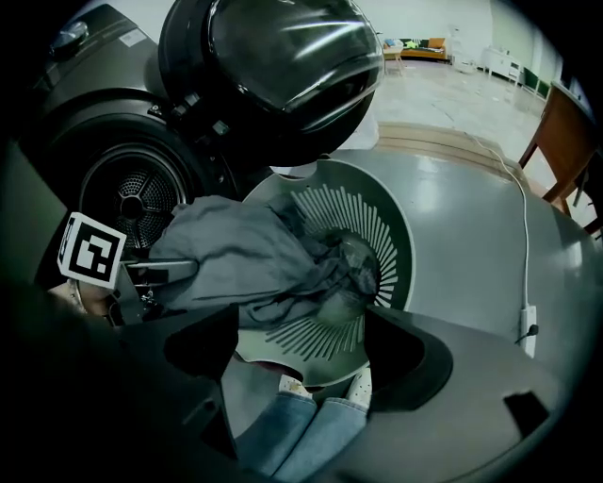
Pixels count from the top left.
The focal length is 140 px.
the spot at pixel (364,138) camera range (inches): 25
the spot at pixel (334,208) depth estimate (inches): 13
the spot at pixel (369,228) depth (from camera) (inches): 12
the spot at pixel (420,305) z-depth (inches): 11
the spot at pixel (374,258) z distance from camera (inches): 14
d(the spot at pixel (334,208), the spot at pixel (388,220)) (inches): 6
